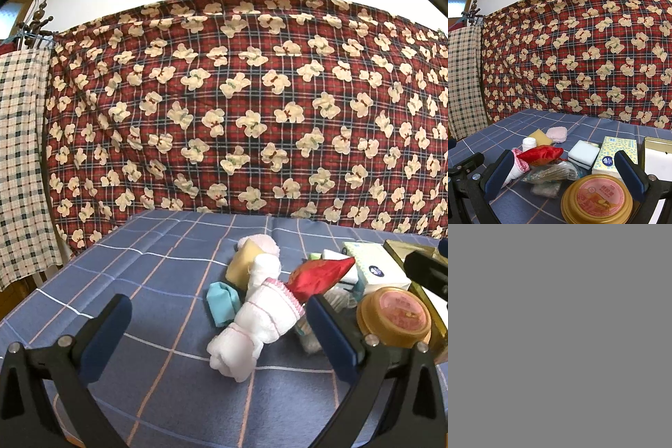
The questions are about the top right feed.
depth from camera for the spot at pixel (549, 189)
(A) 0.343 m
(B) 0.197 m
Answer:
(B) 0.197 m
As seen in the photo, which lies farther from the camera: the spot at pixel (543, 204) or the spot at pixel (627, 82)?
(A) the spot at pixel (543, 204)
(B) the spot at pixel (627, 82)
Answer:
(B) the spot at pixel (627, 82)
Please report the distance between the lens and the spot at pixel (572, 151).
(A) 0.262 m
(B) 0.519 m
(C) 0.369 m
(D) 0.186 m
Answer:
(A) 0.262 m
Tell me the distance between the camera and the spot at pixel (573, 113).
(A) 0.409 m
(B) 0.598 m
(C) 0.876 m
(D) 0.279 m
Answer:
(B) 0.598 m
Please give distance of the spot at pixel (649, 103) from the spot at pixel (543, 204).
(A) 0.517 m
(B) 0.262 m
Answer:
(A) 0.517 m
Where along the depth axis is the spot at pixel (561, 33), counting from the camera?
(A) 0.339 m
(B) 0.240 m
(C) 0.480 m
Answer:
(C) 0.480 m
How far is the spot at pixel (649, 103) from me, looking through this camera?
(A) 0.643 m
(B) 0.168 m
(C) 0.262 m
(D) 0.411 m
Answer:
(D) 0.411 m
